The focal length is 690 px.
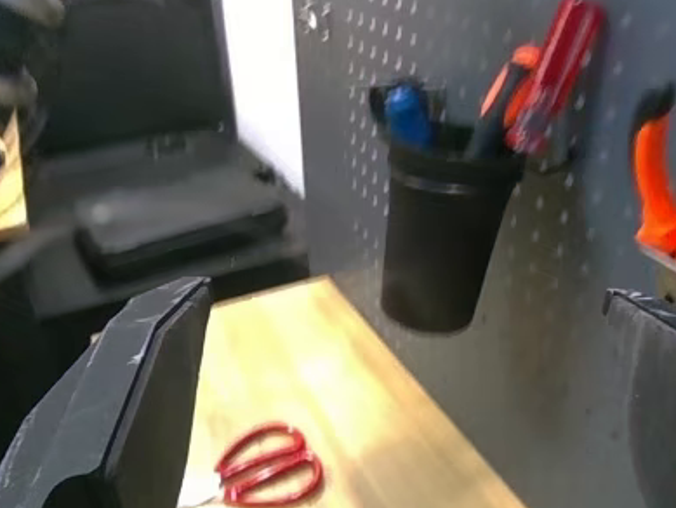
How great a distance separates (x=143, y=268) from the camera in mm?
1090

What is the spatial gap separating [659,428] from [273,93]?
123.2cm

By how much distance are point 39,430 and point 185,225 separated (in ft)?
3.48

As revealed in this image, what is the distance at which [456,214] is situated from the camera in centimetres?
38.3

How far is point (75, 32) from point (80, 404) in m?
1.54

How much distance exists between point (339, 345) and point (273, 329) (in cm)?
8.2

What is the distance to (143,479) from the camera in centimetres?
8.9

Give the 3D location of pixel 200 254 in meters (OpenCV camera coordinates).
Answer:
(-0.224, 0.003, 1.134)

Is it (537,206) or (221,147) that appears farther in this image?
(221,147)

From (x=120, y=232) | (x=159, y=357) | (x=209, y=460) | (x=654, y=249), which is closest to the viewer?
(x=159, y=357)

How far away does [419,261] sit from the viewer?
404mm

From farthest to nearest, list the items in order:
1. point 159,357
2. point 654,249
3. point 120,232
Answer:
point 120,232 → point 654,249 → point 159,357

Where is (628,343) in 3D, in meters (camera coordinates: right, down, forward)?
(0.050, 0.015, 0.116)

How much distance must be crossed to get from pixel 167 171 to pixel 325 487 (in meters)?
0.96

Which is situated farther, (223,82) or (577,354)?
(223,82)

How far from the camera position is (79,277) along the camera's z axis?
107.8 centimetres

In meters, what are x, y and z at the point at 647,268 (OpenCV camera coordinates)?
(0.170, 0.008, 0.374)

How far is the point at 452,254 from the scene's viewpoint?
0.40 m

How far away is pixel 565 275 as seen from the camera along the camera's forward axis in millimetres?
442

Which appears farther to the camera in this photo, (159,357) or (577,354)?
(577,354)

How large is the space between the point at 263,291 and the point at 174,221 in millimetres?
184

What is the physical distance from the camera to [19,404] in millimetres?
1030

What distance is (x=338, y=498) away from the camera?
1.854 feet
